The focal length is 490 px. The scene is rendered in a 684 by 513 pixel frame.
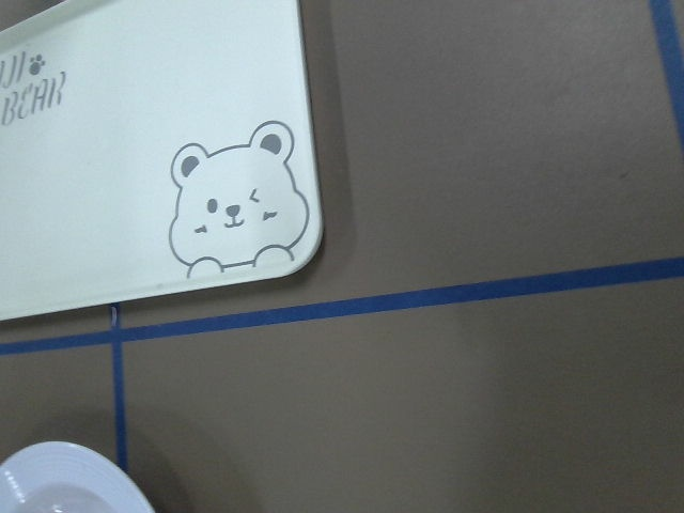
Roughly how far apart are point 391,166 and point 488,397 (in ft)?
0.489

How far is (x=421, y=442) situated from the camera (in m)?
0.288

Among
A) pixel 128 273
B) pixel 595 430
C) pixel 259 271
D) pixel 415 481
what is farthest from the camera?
pixel 128 273

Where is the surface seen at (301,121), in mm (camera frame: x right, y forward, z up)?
(-28, 338, 91)

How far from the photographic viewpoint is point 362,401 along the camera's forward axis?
0.997ft

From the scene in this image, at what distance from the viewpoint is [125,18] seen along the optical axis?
413 millimetres

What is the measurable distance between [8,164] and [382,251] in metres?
0.370

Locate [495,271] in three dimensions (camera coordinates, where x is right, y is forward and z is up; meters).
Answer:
(0.087, 0.282, -0.010)

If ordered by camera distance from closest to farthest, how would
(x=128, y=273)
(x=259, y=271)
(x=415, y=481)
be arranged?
(x=415, y=481) → (x=259, y=271) → (x=128, y=273)

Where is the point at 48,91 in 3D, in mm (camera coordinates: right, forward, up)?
(-263, 440, 146)

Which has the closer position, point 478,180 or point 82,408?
point 478,180

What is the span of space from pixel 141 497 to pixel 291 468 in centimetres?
9.6

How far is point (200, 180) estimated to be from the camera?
36.6 cm

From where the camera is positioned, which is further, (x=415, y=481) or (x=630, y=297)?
(x=415, y=481)

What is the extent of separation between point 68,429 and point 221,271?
19.0cm

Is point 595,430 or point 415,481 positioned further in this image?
point 415,481

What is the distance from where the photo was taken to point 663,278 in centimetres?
25.1

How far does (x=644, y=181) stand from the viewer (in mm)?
258

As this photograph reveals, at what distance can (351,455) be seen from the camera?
0.995 feet

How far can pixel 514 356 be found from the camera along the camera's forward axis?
274mm

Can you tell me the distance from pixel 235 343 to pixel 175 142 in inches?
6.34

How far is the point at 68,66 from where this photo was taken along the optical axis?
433mm

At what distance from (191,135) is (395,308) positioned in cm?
20.4
